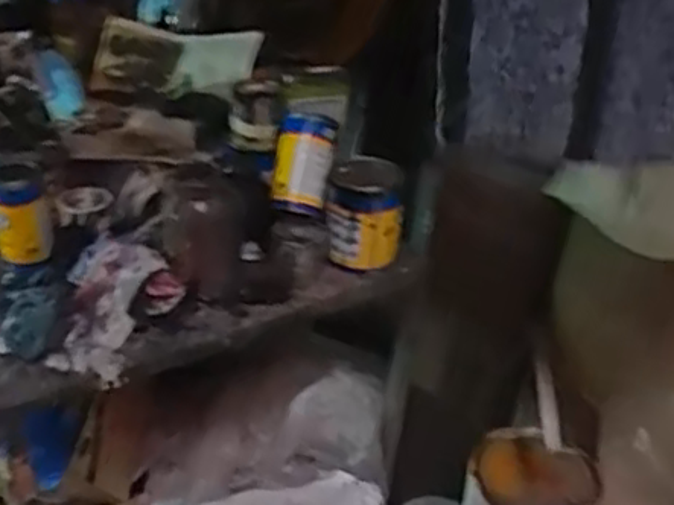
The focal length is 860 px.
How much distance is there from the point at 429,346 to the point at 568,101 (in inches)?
43.72

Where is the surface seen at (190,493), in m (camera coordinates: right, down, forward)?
(-0.237, 0.391, 1.391)

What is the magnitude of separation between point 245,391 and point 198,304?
460 millimetres

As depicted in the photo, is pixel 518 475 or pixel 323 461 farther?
pixel 323 461

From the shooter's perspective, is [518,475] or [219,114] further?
[219,114]

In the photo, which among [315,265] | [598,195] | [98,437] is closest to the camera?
[598,195]

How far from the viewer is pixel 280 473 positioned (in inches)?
55.05

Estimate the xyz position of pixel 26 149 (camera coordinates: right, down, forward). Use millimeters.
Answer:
(-428, -142, 1173)

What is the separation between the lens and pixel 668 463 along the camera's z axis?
111.4cm

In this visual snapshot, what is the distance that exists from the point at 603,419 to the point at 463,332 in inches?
8.93

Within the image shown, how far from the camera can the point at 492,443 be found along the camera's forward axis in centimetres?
113.6

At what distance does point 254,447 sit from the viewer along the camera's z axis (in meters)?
1.42

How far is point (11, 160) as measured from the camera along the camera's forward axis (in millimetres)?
1172

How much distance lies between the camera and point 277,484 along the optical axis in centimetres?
138.4

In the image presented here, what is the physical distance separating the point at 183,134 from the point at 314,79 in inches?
8.60

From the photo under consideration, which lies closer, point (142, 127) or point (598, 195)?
point (598, 195)

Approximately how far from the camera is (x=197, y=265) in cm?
108.8

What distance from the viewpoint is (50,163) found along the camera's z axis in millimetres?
1158

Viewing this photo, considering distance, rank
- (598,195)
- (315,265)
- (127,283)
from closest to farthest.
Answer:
1. (598,195)
2. (127,283)
3. (315,265)

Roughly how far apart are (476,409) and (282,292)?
36.3 cm

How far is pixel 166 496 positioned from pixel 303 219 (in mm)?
553

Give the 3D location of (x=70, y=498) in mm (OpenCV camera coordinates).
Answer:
(-446, 412, 1428)

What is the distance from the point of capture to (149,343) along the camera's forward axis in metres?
1.05
